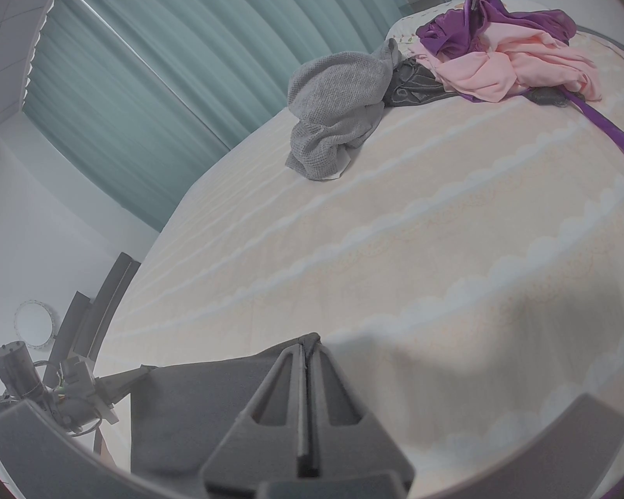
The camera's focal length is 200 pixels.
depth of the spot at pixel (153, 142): 51.7 inches
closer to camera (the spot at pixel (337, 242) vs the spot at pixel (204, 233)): The spot at pixel (337, 242)
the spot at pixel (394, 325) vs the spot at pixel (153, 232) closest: The spot at pixel (394, 325)
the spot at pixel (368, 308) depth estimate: 5.1 inches
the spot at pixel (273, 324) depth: 6.5 inches
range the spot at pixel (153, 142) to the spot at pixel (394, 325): 82.7 inches
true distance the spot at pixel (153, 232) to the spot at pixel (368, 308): 113.3 inches
